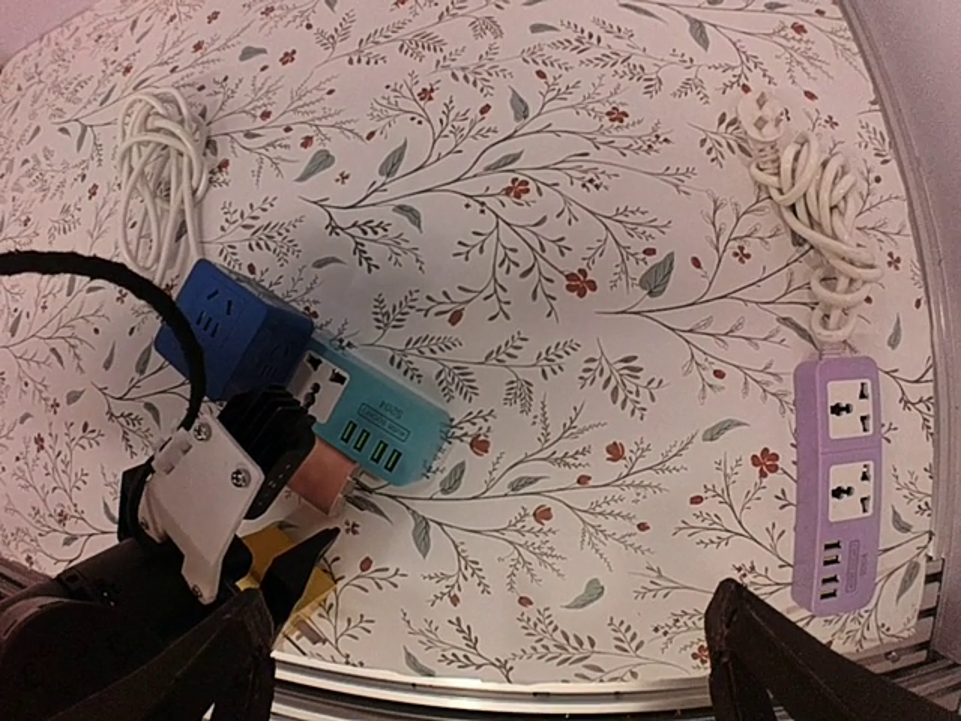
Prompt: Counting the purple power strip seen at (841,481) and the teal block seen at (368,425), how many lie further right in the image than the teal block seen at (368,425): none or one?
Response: one

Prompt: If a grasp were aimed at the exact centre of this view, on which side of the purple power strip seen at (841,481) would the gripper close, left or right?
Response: left

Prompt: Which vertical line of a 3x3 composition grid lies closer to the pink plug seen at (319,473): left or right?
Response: left

